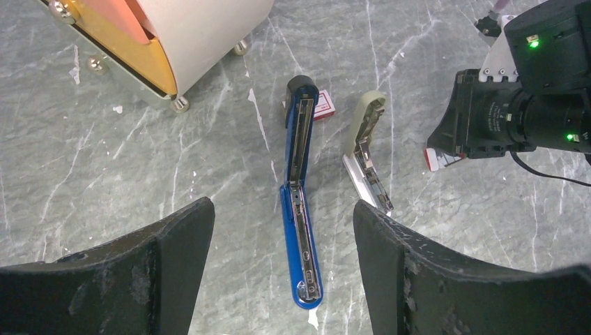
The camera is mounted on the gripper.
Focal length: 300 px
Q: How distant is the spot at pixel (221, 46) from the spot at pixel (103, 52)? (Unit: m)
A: around 0.124 metres
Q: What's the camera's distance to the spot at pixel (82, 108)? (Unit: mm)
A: around 390 millimetres
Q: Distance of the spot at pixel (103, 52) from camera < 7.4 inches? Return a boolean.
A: false
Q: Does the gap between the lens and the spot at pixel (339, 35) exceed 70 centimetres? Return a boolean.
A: false
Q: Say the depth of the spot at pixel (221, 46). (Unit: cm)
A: around 33.2 centimetres
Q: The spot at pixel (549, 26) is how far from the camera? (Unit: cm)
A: around 21.9 centimetres
